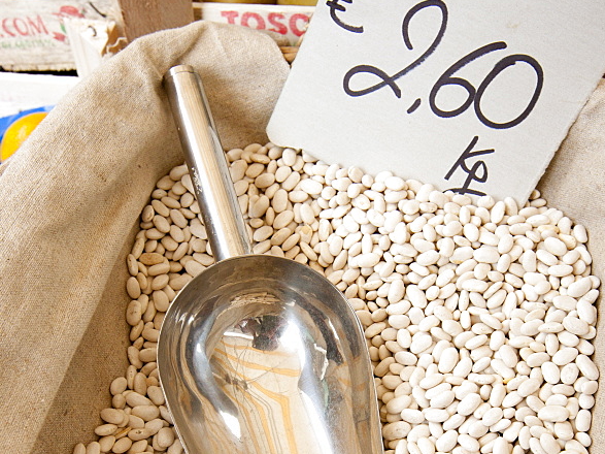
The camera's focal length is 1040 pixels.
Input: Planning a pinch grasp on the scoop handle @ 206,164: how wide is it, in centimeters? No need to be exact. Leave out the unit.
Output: 2
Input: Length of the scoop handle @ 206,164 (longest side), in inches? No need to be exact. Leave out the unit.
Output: 5
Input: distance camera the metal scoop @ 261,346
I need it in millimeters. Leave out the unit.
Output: 609
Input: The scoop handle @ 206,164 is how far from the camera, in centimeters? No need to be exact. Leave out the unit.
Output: 62
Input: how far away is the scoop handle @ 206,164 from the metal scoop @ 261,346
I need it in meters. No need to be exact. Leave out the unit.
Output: 0.11
